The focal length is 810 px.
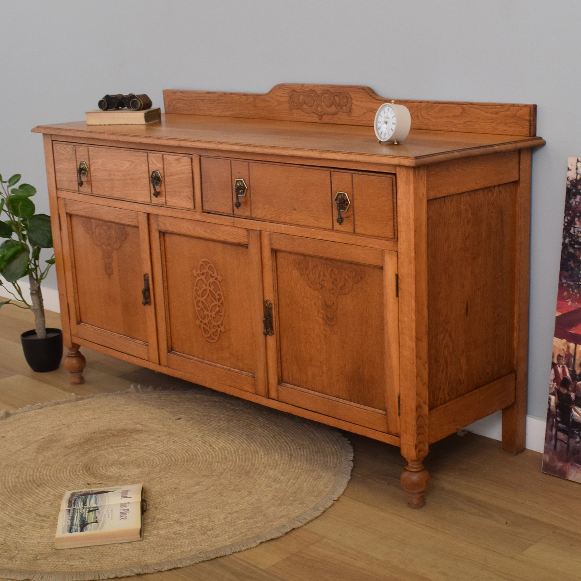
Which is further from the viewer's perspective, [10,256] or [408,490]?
[10,256]

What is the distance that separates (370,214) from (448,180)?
8.3 inches

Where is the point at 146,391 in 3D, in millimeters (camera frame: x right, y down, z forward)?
(-541, 378, 3049)

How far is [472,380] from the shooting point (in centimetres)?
229

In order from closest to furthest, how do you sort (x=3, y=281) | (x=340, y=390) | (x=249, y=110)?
1. (x=340, y=390)
2. (x=249, y=110)
3. (x=3, y=281)

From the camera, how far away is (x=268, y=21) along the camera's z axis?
291 cm

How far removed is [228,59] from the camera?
10.2 ft

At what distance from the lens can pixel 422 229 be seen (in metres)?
2.00

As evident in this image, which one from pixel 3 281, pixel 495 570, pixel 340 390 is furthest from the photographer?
pixel 3 281

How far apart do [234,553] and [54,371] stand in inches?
62.7

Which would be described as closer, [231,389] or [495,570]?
[495,570]

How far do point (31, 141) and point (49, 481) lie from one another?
86.0 inches

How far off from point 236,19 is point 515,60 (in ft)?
3.84

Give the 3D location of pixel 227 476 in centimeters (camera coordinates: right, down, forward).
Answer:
(-19, 55, 239)

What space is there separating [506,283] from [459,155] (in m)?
0.49

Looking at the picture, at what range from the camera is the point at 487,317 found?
2.30 meters

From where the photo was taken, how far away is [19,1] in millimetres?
3896

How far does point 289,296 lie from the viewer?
2.35 meters

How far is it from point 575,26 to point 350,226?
801 millimetres

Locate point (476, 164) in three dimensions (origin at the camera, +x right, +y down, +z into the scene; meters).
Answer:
(0.49, -0.33, 2.13)

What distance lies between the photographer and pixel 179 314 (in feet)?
8.87

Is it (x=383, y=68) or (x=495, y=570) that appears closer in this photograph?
(x=495, y=570)

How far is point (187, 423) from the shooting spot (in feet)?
9.05
